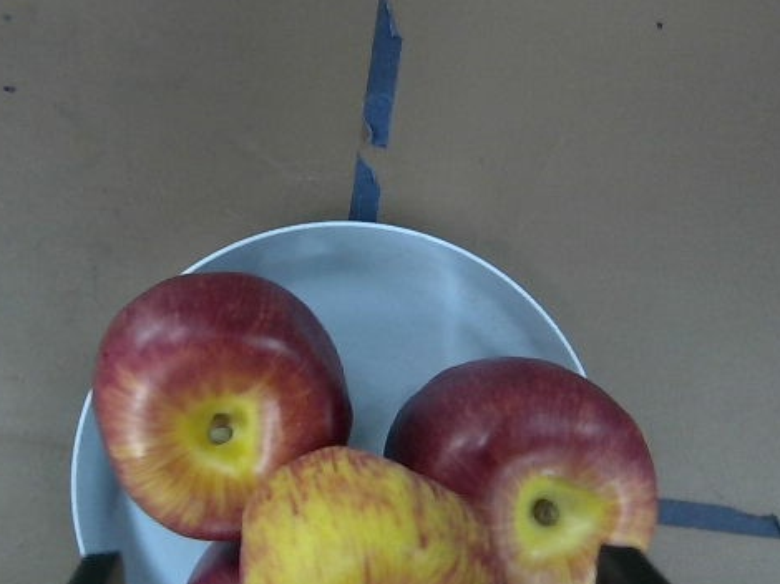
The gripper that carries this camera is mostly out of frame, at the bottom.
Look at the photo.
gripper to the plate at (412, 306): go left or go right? Right
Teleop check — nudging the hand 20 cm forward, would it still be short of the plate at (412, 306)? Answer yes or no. No
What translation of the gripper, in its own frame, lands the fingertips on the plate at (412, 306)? 2.6 cm to the right / 4.2 cm up / 11.1 cm forward
